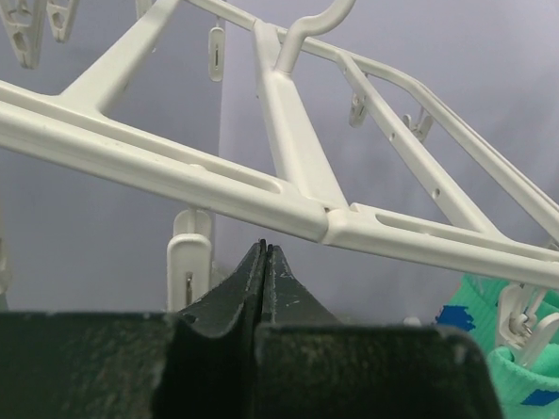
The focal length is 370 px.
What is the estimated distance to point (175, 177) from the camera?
0.114m

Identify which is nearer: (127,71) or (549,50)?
(127,71)

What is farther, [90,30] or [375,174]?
[375,174]

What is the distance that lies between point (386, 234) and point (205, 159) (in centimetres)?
7.1

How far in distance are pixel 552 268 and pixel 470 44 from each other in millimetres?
477

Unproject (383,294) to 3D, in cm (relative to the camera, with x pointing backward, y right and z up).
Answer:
(-73.1, 20.6, -16.9)

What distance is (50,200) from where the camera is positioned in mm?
437

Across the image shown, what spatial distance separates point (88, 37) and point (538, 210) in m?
0.482

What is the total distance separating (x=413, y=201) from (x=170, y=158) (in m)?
0.592

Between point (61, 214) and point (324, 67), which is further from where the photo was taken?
point (324, 67)

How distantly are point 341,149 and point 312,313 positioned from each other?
60.0cm

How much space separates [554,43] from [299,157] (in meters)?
0.541

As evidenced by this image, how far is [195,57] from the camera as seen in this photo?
0.615 m

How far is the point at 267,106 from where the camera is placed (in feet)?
0.713

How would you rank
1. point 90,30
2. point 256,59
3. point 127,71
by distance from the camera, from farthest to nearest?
point 90,30, point 256,59, point 127,71

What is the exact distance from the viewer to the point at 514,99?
0.537 metres

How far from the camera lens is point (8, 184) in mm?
387

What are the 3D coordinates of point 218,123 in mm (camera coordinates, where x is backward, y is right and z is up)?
(-728, -121, 169)

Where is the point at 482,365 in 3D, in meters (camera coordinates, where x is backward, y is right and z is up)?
(-0.032, 0.018, -0.014)

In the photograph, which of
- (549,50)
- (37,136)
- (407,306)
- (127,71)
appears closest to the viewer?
(37,136)

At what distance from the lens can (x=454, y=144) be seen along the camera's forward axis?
0.585m

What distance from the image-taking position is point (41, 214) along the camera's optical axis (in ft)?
1.413

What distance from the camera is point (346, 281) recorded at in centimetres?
75.3
